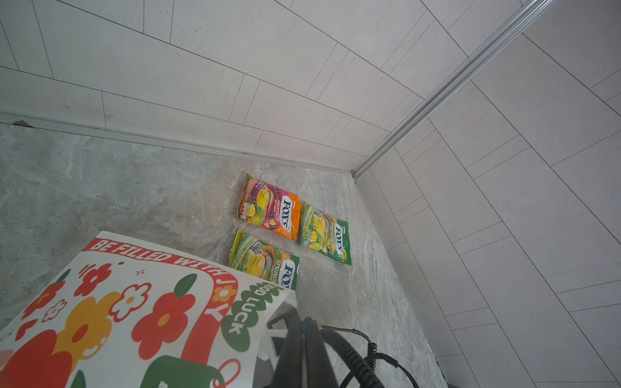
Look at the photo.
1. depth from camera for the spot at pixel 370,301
0.594 m
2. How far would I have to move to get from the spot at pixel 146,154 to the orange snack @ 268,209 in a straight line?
0.284 m
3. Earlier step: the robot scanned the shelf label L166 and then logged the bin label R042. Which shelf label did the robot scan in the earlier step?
The robot scanned shelf label L166.
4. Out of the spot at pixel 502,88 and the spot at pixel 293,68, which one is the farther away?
the spot at pixel 502,88
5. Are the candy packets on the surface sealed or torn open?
They look sealed.
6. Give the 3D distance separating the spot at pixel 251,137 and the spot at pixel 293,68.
0.206 m
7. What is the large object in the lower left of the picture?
A white box or bag with floral print
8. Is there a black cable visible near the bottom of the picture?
Yes, a black cable is visible near the bottom.
